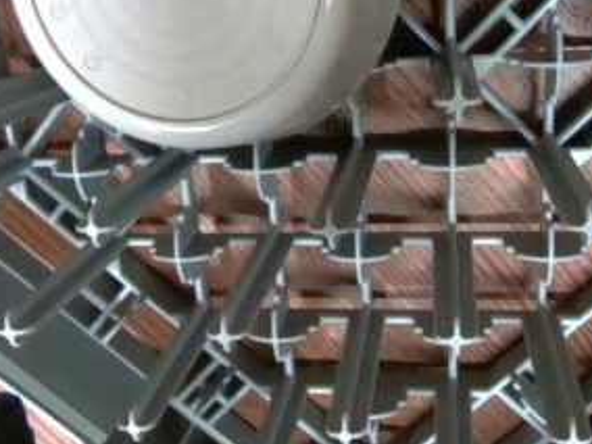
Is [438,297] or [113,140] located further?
[113,140]

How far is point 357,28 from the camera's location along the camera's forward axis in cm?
18.5

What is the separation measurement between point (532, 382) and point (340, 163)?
130 millimetres

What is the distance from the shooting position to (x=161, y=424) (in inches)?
12.75

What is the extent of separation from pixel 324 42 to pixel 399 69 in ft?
0.29

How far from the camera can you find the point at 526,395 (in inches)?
11.61

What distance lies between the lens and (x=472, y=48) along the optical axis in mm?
247

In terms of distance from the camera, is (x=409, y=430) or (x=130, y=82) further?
(x=409, y=430)

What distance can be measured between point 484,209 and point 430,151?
0.04m

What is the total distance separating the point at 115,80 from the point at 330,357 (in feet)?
0.57

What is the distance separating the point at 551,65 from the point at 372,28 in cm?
8.0

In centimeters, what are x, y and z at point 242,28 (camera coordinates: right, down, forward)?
(-1.4, -5.2, 18.0)

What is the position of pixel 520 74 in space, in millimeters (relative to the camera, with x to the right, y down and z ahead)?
(86, -57, 251)

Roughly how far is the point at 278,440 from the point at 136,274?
0.318ft

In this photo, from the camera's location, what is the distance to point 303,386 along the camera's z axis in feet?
1.04

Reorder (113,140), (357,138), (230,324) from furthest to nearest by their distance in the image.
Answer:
1. (113,140)
2. (357,138)
3. (230,324)

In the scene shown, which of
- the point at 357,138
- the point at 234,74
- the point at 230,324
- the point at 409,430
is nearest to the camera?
the point at 234,74

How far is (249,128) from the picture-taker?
196 mm

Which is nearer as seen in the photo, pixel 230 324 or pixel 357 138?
pixel 230 324

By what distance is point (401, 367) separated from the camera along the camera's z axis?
316 millimetres

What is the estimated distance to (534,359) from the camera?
0.27m

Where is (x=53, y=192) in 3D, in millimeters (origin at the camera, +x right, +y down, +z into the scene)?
(-105, -13, 307)

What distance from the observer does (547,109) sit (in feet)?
0.81
